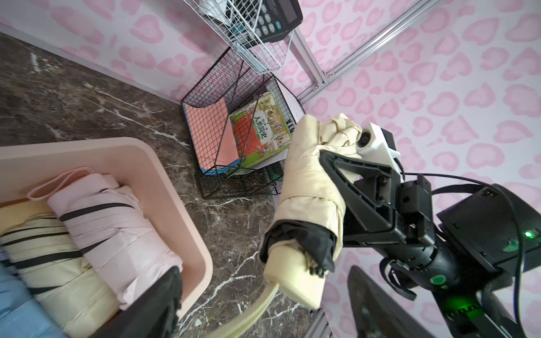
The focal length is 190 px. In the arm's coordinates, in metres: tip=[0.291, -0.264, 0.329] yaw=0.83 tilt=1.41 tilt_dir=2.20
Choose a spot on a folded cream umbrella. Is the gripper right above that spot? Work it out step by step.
Folded cream umbrella: at (310, 187)
Going straight down, the gripper lands: below the image
Gap right in the image: about 0.031 m
Gap up in the image: about 0.065 m
Image right, in the arm's axes = (cos(yaw), sin(yaw)) = (cos(0.83), sin(0.83)) = (0.675, 0.738)
Image up, in the arm's axes = (-sin(yaw), cos(yaw)) = (-0.738, 0.675)
Move = gap right * image right + gap up * image up = 0.031 * (0.675, 0.738) + 0.065 * (-0.738, 0.675) = (-0.027, 0.067) m
Goal = tip + move = (0.291, -0.264) + (-0.027, 0.067) = (0.264, -0.197) m
Length of the move = sqrt((-0.027)^2 + 0.067^2) = 0.072 m
Lined up (within 0.02 m)? 0.072 >= 0.02, so no
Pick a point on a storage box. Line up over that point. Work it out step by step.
Storage box: at (148, 175)
Going straight down, the gripper lands: below the image
Gap right in the image: about -0.039 m
Gap up in the image: about 0.155 m
Image right, in the arm's axes = (cos(yaw), sin(yaw)) = (cos(0.83), sin(0.83)) = (0.675, 0.738)
Image up, in the arm's axes = (-sin(yaw), cos(yaw)) = (-0.738, 0.675)
Move = gap right * image right + gap up * image up = -0.039 * (0.675, 0.738) + 0.155 * (-0.738, 0.675) = (-0.141, 0.076) m
Goal = tip + move = (0.291, -0.264) + (-0.141, 0.076) = (0.150, -0.188) m
Length of the move = sqrt((-0.141)^2 + 0.076^2) = 0.160 m
Already lined up (within 0.02 m)? 0.160 >= 0.02, so no
